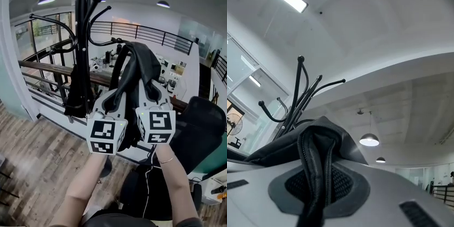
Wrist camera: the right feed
Pixel (322, 93) has a depth from the camera of 112 cm.
Relative to the camera, pixel (286, 64) sits at a depth of 159 cm.
The vector from pixel (322, 93) to pixel (367, 129) has a length of 318 cm.
The camera's distance to pixel (374, 99) comes out to 266 cm.
The direct distance between pixel (286, 64) and pixel (258, 70) works out to 72 cm.
In this image, the depth of pixel (367, 129) is roughly 374 cm.
